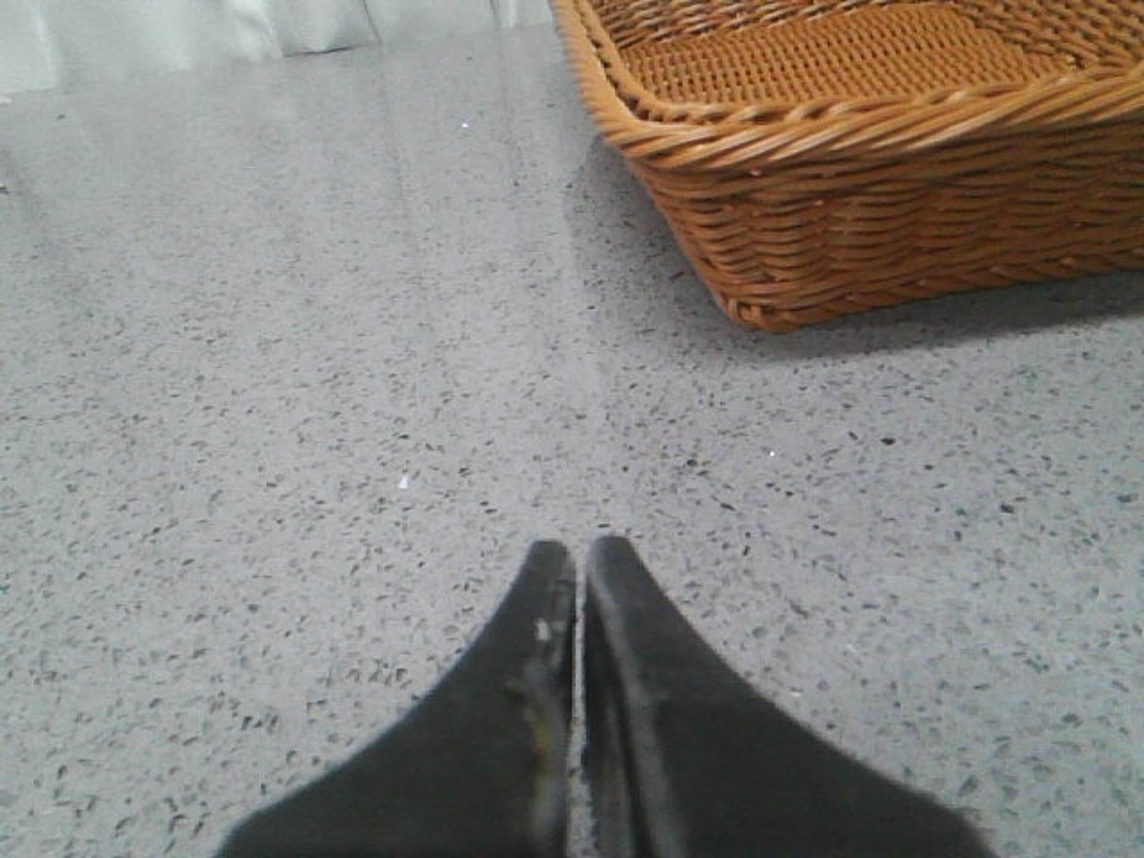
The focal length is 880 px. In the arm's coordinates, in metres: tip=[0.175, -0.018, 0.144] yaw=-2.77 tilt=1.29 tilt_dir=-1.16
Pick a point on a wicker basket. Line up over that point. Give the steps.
Wicker basket: at (844, 156)
Where the gripper would land: (589, 804)
Gap right in the image ≈ 0.060 m
Gap up in the image ≈ 0.108 m
Image right, in the arm's axes = (cos(yaw), sin(yaw)) = (cos(-2.77), sin(-2.77)) = (-0.932, -0.363)
Image up, in the arm's axes = (-sin(yaw), cos(yaw)) = (0.363, -0.932)
Move = gap right · image right + gap up · image up = 0.060 · (-0.932, -0.363) + 0.108 · (0.363, -0.932) = (-0.017, -0.122) m
Target = tip + move = (0.175, -0.018) + (-0.017, -0.122) = (0.158, -0.140) m
Distance to move = √((-0.017)² + (-0.122)²) = 0.123 m
Lined up already (within 0.02 m)? 0.123 ≥ 0.02, so no
